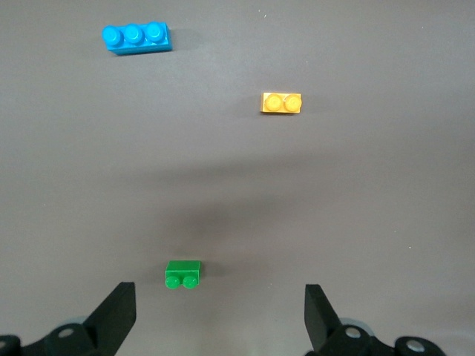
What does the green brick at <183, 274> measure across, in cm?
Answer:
I'd say 6.6 cm.
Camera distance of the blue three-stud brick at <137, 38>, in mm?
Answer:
Estimated at 416 mm.
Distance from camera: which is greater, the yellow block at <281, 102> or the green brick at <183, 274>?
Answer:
The green brick is deeper.
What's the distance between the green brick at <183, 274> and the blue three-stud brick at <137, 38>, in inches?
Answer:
Best guess: 16.0 in.
